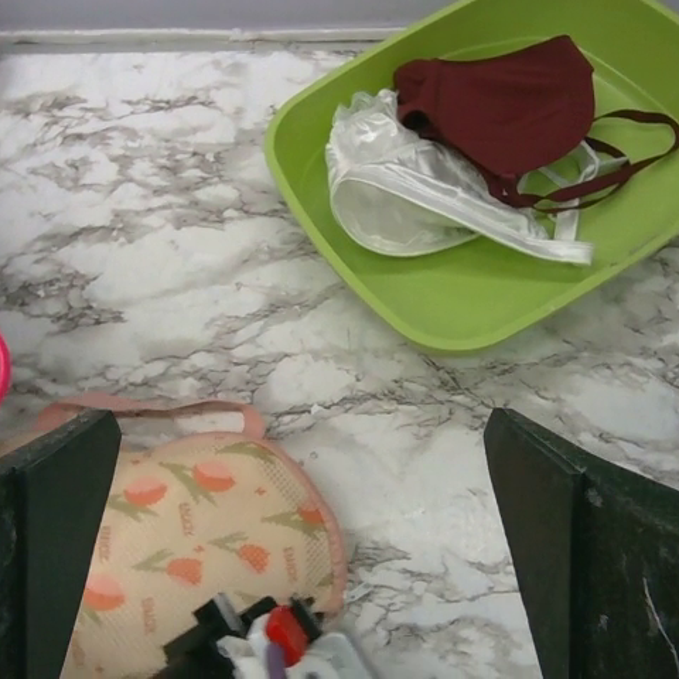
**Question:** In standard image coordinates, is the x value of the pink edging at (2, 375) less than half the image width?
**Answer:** yes

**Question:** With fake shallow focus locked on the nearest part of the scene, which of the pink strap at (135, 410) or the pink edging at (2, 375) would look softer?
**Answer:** the pink strap

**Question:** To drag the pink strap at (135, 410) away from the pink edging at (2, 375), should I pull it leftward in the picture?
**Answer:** no

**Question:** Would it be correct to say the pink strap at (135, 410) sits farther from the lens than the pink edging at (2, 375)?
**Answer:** yes

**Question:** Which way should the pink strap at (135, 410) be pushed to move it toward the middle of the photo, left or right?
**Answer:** right

